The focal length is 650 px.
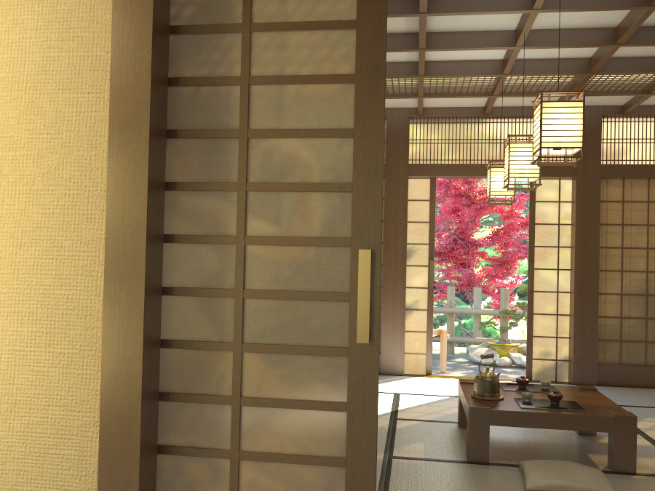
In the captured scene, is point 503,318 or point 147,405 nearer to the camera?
point 147,405

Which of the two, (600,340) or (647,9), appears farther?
(600,340)

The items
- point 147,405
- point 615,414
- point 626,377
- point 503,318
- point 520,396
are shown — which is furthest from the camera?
point 503,318

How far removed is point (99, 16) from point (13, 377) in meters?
1.23

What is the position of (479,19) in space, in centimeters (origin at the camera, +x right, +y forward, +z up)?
(111, 471, 164)

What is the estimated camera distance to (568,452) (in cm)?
436

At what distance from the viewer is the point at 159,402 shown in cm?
220

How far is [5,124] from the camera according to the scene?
85.2 inches

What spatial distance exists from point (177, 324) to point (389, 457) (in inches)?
94.5

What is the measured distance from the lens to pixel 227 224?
2.18m

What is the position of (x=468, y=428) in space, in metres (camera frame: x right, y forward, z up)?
(0.89, 4.09, -1.16)

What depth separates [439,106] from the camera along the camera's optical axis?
717cm

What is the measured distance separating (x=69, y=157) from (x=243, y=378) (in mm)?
935

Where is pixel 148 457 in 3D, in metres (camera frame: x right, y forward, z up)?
(-0.58, 2.08, -0.69)

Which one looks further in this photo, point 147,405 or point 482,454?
point 482,454

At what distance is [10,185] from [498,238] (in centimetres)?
927

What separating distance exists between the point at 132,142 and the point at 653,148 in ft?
21.2

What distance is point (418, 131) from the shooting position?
730cm

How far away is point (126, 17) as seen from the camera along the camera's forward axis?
2.06 metres

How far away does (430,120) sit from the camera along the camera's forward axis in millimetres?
7291

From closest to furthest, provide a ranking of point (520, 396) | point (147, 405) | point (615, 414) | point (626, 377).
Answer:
point (147, 405) < point (615, 414) < point (520, 396) < point (626, 377)

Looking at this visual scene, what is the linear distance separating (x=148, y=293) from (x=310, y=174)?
654 millimetres

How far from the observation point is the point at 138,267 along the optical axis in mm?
2032
